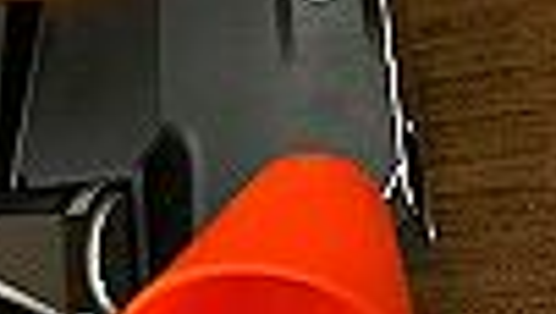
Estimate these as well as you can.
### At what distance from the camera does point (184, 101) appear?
49.2 cm

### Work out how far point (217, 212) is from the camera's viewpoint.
45.7 cm

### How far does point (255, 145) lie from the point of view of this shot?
46.1 cm

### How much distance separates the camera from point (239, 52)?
48.5 cm

